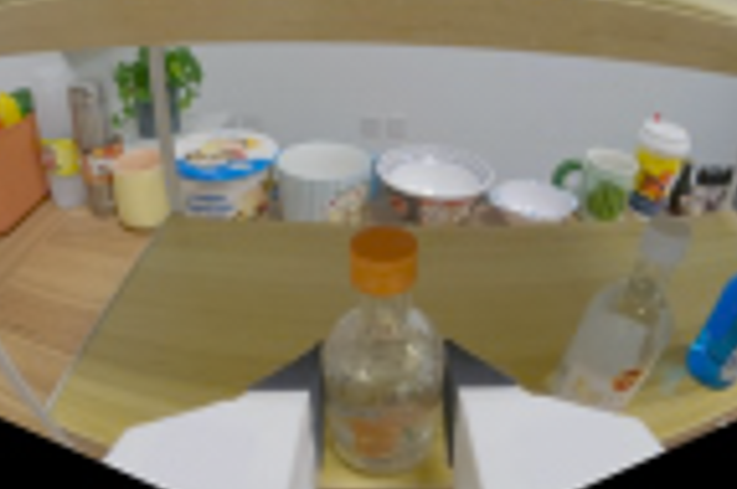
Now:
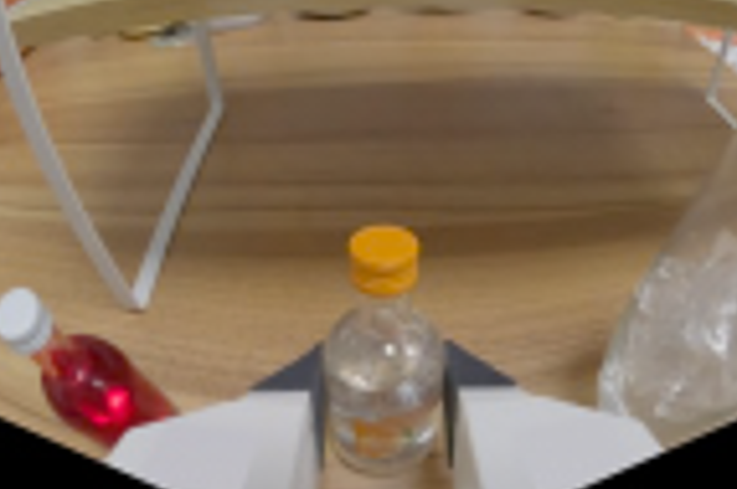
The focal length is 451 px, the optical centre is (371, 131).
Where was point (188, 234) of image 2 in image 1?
hidden
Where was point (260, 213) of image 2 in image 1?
hidden
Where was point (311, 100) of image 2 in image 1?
hidden
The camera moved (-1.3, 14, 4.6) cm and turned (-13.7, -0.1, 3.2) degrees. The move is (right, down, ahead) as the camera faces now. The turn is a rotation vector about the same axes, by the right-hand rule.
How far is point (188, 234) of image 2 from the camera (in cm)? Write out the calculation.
In image 1: hidden, so can't triangulate
Depth ≈ 24.6 cm
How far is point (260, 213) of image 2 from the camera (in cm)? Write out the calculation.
In image 1: hidden, so can't triangulate
Depth ≈ 26.0 cm
